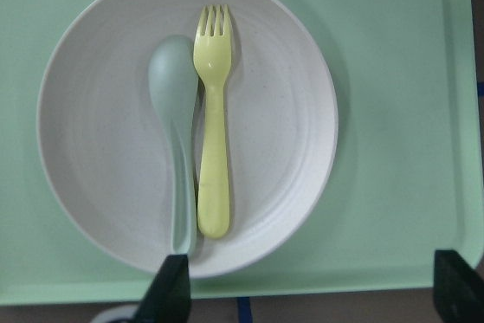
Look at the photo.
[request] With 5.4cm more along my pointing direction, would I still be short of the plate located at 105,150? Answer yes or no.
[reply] Yes.
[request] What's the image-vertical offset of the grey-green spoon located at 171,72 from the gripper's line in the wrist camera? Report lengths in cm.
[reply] 7.6 up
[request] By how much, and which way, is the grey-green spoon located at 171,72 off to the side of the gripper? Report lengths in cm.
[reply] 8.5 to the left
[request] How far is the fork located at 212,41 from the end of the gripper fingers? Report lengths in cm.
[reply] 16.4
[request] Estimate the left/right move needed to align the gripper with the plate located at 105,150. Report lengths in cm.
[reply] 13.7 to the left
